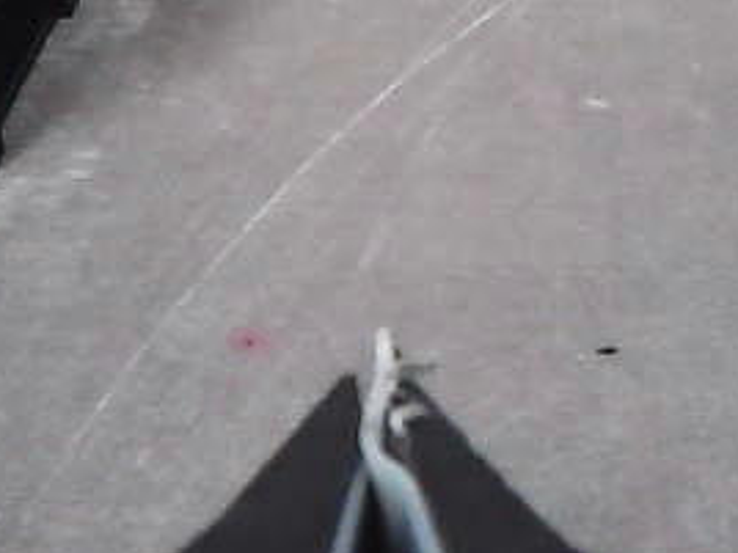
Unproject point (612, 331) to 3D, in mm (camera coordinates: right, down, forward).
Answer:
(62, 14, 318)

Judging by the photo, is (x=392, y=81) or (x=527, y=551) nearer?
(x=527, y=551)

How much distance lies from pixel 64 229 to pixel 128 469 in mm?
96

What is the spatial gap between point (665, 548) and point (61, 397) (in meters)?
0.143

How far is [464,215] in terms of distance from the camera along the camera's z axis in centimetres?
35.7

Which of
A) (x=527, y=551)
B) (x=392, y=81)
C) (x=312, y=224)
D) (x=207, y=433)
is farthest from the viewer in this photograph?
(x=392, y=81)

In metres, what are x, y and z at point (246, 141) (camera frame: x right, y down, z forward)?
(-0.039, -0.043, 0.389)

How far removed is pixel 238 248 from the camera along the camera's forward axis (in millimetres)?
347

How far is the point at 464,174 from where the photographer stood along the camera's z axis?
374mm

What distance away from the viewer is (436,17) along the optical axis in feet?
1.486

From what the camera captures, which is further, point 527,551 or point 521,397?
point 521,397

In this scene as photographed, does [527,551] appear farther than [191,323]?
No

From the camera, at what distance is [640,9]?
1.494ft

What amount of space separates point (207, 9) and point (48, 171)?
0.368ft

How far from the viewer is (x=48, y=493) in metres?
0.279

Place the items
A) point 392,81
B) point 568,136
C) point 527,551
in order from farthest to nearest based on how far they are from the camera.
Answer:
point 392,81, point 568,136, point 527,551

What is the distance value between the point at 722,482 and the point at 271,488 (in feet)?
0.652

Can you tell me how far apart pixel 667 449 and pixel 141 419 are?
0.122 m

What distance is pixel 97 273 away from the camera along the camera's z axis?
1.110ft

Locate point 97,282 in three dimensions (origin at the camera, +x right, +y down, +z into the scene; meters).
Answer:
(-0.073, 0.001, 0.335)

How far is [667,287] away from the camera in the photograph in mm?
332

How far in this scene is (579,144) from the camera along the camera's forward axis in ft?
1.264

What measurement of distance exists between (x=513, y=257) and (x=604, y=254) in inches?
0.99
